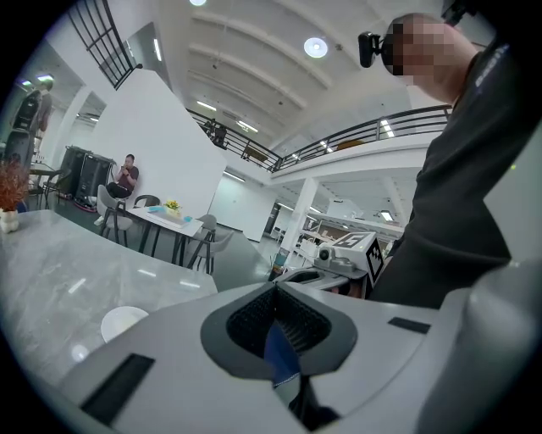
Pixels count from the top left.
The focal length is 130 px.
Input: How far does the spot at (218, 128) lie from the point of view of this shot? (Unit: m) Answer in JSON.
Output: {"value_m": 3.87}
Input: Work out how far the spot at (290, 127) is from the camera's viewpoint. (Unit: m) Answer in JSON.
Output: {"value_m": 5.06}
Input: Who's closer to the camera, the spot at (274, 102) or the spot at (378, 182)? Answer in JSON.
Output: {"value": "spot at (378, 182)"}
